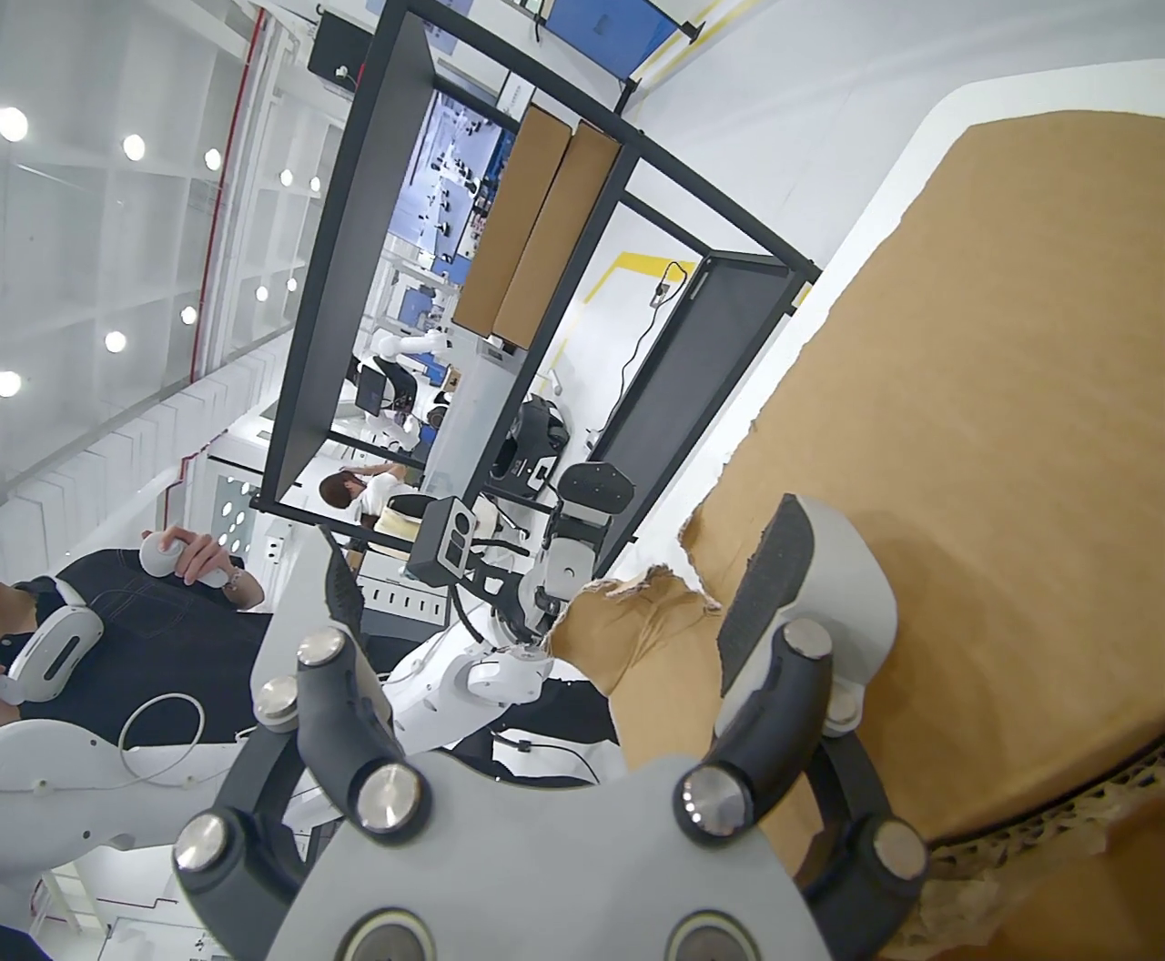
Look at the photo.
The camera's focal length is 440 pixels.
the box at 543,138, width ~6.3 cm
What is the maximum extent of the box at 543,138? ~30.3 cm
